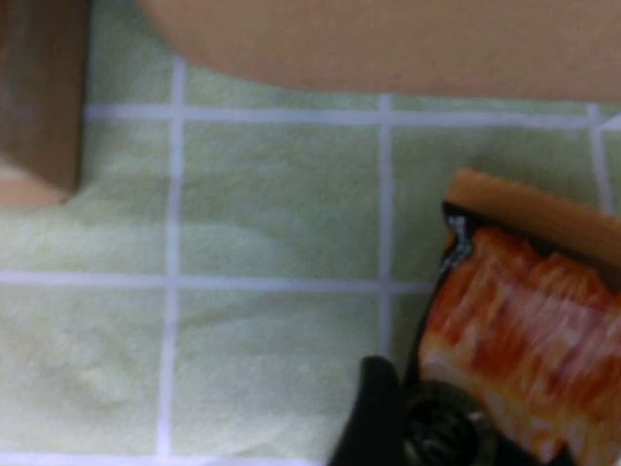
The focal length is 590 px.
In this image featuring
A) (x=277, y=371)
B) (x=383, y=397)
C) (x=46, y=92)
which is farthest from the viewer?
(x=277, y=371)

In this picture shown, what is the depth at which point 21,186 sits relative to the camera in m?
0.124

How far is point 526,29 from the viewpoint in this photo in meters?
0.103

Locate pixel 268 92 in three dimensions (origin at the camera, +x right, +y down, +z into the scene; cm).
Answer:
(-1.1, -3.6, 15.3)

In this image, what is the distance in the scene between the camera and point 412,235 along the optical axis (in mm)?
146

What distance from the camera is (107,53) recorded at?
155 mm

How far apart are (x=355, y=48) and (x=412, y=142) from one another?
40 millimetres

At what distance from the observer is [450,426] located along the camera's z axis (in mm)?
118

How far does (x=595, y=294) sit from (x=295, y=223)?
0.068 metres

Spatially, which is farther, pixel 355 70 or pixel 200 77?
pixel 200 77

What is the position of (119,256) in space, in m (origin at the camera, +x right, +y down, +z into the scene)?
(-0.047, 0.006, 0.146)

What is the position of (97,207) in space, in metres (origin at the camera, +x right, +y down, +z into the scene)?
(-0.053, -0.006, 0.148)

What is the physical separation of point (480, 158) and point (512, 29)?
0.162 ft

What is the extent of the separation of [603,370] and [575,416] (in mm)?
10

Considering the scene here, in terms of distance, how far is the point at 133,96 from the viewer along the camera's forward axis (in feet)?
0.503

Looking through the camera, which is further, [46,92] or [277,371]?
[277,371]

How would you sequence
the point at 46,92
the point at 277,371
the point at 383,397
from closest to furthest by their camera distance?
the point at 383,397, the point at 46,92, the point at 277,371

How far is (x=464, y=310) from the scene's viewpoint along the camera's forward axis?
0.122 metres

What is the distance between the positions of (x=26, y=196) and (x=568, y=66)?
11.7cm

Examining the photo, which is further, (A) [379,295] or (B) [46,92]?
(A) [379,295]

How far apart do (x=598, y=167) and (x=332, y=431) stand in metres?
0.092

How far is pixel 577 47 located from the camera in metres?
0.109

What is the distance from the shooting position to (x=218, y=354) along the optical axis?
14.1cm
